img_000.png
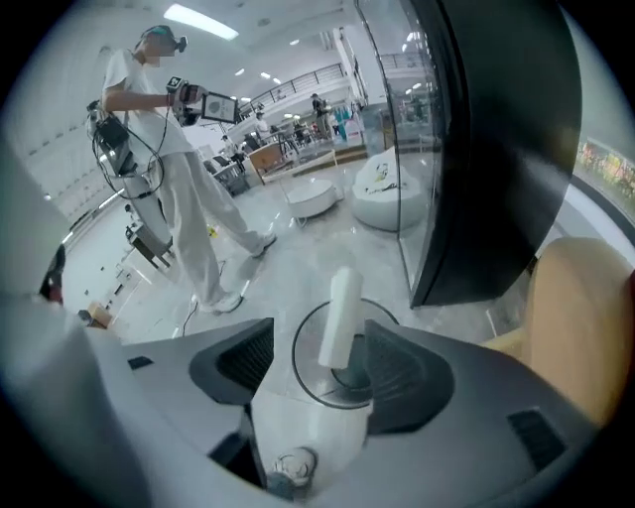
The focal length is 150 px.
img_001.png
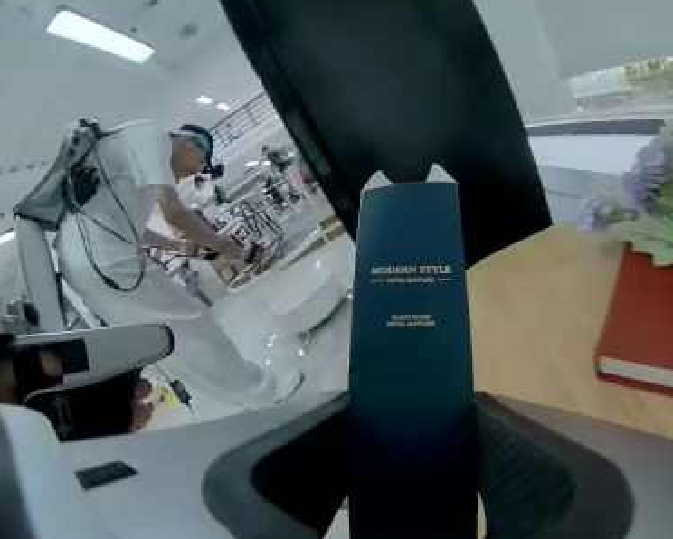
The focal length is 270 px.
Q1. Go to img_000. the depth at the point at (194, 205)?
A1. 21.9 in

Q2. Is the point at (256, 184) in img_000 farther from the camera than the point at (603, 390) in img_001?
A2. Yep

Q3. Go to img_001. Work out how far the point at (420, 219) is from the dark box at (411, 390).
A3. 2.6 in

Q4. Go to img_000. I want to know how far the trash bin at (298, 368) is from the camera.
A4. 18.8 in

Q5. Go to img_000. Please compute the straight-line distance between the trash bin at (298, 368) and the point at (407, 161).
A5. 30.7 in

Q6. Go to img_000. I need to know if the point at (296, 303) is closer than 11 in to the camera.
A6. Nope

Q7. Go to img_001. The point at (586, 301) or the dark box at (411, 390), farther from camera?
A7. The point at (586, 301)

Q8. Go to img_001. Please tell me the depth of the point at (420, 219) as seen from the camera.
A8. 4.0 in

